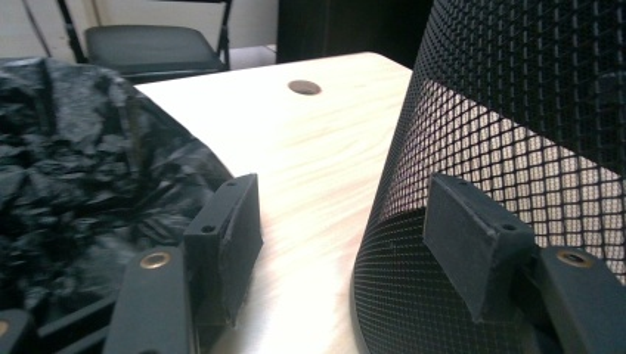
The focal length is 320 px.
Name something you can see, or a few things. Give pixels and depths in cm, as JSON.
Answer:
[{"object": "crumpled black bag", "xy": [80, 183], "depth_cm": 20.1}]

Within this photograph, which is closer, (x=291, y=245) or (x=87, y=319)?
(x=87, y=319)

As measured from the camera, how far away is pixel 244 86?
45.3 centimetres

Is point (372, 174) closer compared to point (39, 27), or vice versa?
point (372, 174)

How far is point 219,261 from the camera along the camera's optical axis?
6.9 cm

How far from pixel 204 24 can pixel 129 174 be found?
142.5 centimetres

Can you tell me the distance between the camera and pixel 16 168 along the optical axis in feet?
0.60

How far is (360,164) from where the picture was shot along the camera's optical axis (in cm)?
35.5

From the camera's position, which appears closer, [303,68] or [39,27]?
[303,68]

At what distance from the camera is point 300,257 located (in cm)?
24.9

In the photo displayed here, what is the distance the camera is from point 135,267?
6.3cm

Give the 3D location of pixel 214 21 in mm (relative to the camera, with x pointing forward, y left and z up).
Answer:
(1449, 447, 710)

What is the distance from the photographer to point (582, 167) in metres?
0.08

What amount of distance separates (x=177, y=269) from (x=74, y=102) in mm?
280

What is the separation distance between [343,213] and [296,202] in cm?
4.4

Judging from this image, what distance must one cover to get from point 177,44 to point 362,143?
38.50 inches

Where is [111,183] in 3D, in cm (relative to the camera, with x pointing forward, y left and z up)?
(21.6, 13.7, -0.4)

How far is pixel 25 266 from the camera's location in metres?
0.16
